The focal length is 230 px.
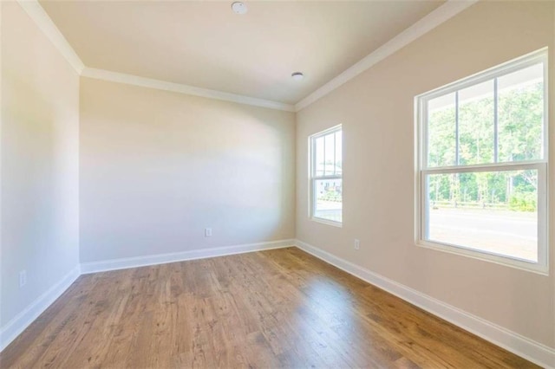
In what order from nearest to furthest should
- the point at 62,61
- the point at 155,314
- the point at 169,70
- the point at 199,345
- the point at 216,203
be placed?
the point at 199,345 → the point at 155,314 → the point at 62,61 → the point at 169,70 → the point at 216,203

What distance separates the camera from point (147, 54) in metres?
2.75

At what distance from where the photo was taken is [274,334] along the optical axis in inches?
72.0

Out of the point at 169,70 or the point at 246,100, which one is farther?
the point at 246,100

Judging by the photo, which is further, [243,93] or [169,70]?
[243,93]

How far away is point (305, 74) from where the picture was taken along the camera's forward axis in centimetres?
322

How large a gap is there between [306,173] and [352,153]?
48.0 inches

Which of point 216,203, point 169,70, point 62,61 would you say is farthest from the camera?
point 216,203

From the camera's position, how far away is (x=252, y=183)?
4184 millimetres

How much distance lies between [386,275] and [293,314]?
1180mm

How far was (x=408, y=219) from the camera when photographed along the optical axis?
7.79 ft

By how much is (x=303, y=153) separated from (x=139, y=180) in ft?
8.84

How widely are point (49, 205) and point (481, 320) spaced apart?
397 cm

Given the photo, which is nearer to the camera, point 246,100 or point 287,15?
point 287,15

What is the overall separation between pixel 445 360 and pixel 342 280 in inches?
53.7

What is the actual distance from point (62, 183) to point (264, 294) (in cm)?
256

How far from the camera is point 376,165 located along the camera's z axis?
2746 millimetres

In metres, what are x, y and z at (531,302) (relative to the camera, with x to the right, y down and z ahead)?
(1.68, 0.78, 1.55)

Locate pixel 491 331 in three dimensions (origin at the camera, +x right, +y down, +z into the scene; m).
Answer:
(1.58, 1.09, 1.73)

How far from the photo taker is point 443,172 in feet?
6.98

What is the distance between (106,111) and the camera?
10.5 feet

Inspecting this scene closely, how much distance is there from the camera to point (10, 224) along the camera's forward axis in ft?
5.90

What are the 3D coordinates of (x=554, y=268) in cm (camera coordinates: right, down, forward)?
(173, 53, 146)
